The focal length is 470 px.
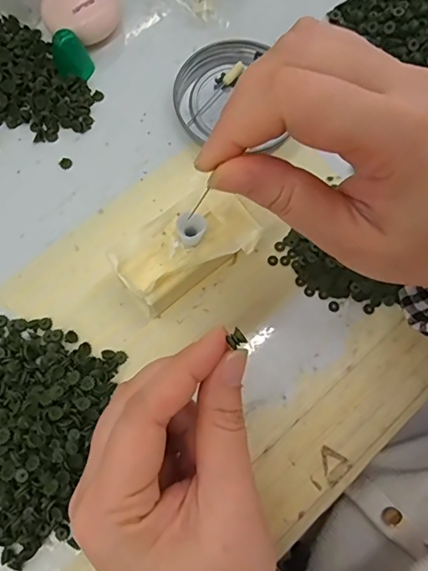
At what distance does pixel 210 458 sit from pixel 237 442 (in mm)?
12

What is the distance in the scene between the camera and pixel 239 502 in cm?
17.3

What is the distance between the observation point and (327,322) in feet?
0.87

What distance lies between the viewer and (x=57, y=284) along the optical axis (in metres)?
0.26

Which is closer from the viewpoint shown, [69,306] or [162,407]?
[162,407]

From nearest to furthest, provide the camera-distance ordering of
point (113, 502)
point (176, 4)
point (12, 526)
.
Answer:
1. point (113, 502)
2. point (12, 526)
3. point (176, 4)

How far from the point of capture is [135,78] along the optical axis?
29.7 cm

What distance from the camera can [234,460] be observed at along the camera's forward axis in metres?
0.18

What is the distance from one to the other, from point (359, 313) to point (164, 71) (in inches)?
7.58

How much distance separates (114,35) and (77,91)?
0.156ft

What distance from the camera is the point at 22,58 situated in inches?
11.26

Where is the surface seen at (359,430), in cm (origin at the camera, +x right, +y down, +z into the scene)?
(7.4, 7.5, 25.1)

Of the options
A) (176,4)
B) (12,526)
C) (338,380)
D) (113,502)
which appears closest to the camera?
(113,502)

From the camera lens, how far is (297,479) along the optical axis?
24.4 centimetres

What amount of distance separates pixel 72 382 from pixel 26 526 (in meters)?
0.07

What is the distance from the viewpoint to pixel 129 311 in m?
0.26

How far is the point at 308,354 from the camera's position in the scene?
0.26m

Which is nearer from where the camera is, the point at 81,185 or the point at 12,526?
the point at 12,526

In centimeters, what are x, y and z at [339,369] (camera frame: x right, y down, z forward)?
(6.7, 4.5, 25.9)

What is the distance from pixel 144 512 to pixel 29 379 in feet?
0.35

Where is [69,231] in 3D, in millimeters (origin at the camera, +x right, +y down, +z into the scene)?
(-85, -31, 271)

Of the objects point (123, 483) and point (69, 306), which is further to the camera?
point (69, 306)

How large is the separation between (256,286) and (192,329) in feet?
0.14
